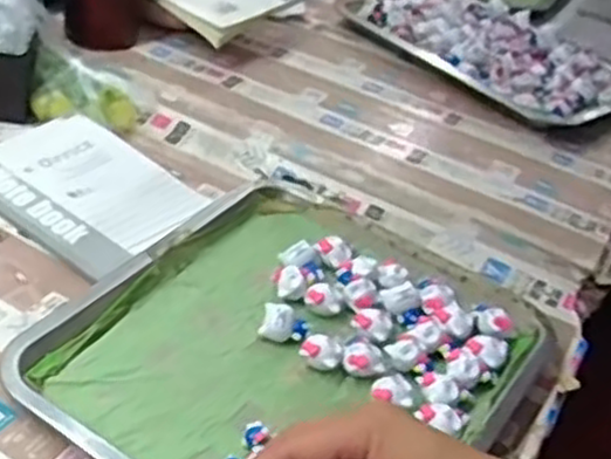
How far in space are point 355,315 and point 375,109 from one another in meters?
0.274

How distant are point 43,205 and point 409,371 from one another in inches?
11.65

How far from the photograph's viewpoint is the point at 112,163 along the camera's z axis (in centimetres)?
69.6

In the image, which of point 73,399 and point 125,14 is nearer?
point 73,399

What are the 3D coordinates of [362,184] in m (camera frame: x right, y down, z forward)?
(0.045, -0.036, 0.715)

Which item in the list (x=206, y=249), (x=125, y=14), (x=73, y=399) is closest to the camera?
(x=73, y=399)

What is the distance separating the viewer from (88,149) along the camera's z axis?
0.702 metres

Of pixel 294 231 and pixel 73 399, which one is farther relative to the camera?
pixel 294 231

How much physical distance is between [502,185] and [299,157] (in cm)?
16.8

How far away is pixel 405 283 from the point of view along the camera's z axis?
0.611 m

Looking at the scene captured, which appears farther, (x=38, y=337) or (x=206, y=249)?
(x=206, y=249)

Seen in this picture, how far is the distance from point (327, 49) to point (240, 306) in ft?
1.220

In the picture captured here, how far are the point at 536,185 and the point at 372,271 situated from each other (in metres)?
0.192

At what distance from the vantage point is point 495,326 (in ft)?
1.950

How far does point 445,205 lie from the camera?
0.694 metres

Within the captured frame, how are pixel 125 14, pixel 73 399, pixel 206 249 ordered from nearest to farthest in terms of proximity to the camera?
1. pixel 73 399
2. pixel 206 249
3. pixel 125 14

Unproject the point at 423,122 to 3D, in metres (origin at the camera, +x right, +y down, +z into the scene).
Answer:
(0.103, -0.095, 0.800)

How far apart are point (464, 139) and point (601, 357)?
0.514 metres

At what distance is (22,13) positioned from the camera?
70.4cm

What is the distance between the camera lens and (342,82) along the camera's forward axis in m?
0.835

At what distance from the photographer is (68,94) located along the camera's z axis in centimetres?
72.9

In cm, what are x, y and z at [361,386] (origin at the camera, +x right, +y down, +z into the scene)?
(3.5, 10.2, 55.0)

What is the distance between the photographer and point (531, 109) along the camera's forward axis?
2.683 feet
